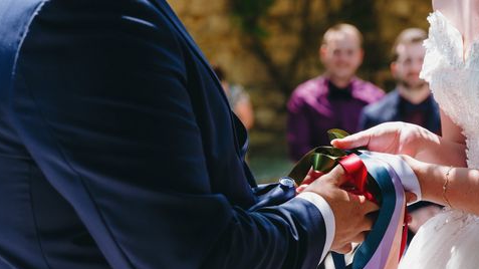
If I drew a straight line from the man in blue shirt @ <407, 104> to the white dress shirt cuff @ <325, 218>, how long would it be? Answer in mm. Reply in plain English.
The man in blue shirt @ <407, 104> and the white dress shirt cuff @ <325, 218> are 2731 millimetres apart.
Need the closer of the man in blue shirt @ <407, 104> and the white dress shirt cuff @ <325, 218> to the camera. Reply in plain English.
Weighing the man in blue shirt @ <407, 104> against the white dress shirt cuff @ <325, 218> for camera distance, the nearer is the white dress shirt cuff.
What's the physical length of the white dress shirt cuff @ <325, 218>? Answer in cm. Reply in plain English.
The actual length of the white dress shirt cuff @ <325, 218> is close to 11.1 centimetres.
